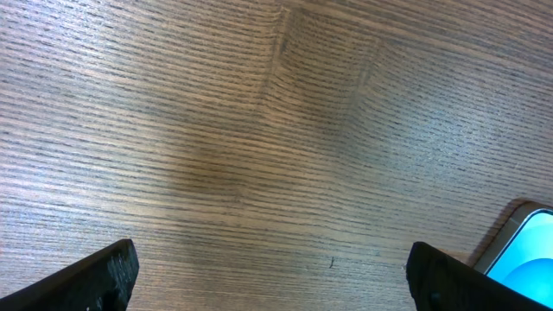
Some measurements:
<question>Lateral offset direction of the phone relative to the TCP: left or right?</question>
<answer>right</answer>
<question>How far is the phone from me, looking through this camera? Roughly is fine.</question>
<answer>16 centimeters</answer>
